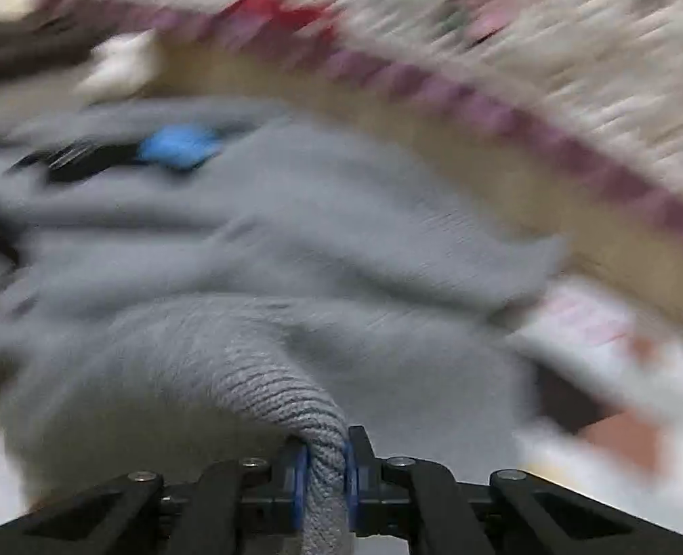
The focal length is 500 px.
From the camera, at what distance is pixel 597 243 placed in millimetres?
486

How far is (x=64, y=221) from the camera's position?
0.274 meters

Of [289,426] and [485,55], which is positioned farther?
[485,55]

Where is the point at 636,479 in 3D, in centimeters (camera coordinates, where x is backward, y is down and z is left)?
(-27.2, 12.9, -19.8)

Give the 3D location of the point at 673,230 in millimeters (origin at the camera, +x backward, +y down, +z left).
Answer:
(-432, -56, -340)

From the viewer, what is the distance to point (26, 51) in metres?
0.444

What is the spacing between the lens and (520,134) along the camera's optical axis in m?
0.478

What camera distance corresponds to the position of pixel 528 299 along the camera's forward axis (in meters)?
0.395

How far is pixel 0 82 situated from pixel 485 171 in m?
0.541

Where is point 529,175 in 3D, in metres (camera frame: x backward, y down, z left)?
(-0.496, -0.110, -0.197)

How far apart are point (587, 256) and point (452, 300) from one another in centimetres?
27.4

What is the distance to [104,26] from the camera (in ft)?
2.253

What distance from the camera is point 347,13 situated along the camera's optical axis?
511 millimetres

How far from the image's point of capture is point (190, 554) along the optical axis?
0.059 meters

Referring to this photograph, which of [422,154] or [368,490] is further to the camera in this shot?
[422,154]

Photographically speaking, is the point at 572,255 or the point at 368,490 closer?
the point at 368,490

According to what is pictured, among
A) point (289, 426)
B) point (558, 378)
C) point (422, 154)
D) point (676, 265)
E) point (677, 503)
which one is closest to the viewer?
point (289, 426)

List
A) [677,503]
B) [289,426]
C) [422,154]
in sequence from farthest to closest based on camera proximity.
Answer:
1. [422,154]
2. [677,503]
3. [289,426]

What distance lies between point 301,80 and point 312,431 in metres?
0.540

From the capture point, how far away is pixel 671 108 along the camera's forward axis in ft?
1.290

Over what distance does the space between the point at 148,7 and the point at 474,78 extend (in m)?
0.446

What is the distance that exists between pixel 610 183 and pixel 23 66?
63.9cm

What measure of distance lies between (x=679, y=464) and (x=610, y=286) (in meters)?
0.242
